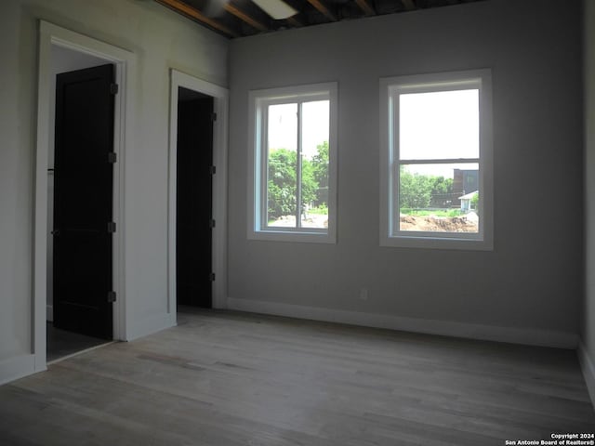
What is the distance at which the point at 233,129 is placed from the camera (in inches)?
216

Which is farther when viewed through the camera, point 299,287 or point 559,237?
point 299,287

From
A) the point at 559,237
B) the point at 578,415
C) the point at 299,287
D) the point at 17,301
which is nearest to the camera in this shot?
the point at 578,415

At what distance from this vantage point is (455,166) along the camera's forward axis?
14.8 feet

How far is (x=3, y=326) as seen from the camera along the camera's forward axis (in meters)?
3.15

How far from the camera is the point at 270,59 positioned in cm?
530

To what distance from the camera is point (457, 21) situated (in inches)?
174

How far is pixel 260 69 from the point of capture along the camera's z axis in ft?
17.5

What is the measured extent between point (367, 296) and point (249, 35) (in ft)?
10.6

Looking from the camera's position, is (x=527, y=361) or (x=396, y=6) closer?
(x=527, y=361)

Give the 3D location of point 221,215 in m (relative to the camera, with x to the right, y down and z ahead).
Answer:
(-0.89, -0.09, 5.52)

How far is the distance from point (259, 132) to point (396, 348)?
2.87 m

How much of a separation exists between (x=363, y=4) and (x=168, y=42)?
6.34 ft

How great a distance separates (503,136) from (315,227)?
2082mm

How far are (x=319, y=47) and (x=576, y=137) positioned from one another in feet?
8.71

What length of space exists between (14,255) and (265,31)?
3462 mm

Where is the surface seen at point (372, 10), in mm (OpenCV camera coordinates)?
(736, -2089, 4602)

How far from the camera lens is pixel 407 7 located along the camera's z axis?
14.9 ft

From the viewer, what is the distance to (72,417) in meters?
2.66

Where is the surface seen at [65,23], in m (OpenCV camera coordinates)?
(-1.77, -1.53, 3.58)

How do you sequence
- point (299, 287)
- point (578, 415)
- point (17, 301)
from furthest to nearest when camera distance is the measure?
1. point (299, 287)
2. point (17, 301)
3. point (578, 415)

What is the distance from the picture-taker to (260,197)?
5445 mm
